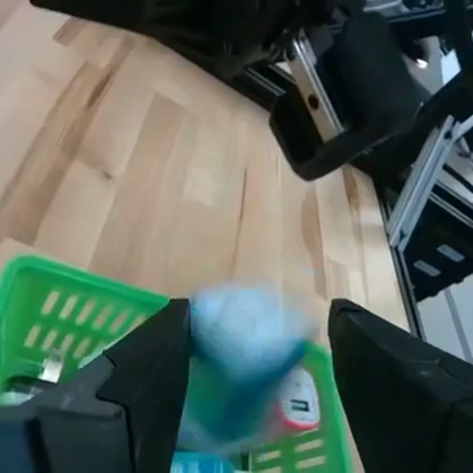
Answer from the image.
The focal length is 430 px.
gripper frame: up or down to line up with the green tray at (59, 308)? Down
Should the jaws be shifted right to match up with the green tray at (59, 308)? No
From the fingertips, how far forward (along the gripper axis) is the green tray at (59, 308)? Around 4.9 centimeters
